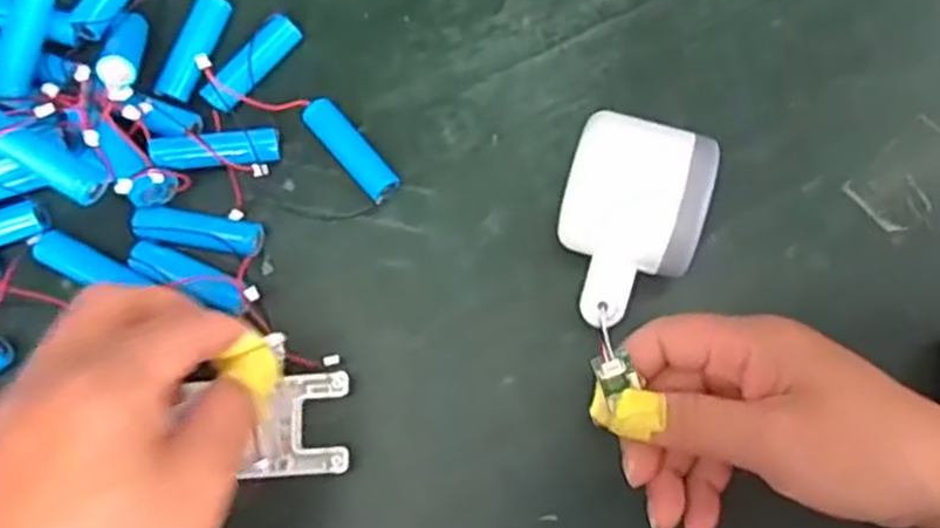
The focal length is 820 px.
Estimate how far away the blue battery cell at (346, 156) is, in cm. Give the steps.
Endpoints: (309, 102), (390, 195)
True span ≈ 5.4 cm
Apparent span = sqrt((390 - 309)^2 + (195 - 102)^2) = 123 px
Depth = focal length * true span / apparent span = 820 * 5.4 / 123 = 36.0 cm
